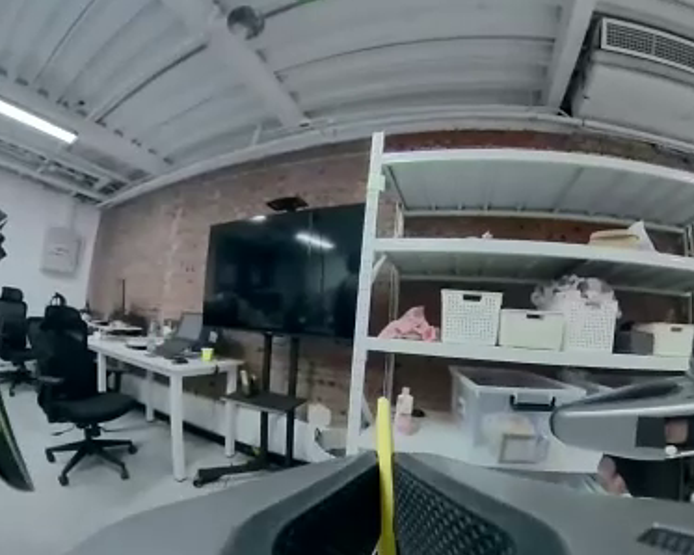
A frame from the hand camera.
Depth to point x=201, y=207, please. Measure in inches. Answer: I'd say 109.3 in.
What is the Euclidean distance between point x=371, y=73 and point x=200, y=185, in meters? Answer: Approximately 2.026 m.
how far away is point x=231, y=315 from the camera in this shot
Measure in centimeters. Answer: Point x=231, y=315 sits about 174.3 cm away.
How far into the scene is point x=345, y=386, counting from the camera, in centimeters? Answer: It's about 185.2 cm away.
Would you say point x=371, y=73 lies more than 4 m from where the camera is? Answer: Nope.
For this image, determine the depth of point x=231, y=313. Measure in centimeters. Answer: Depth: 174.5 cm.
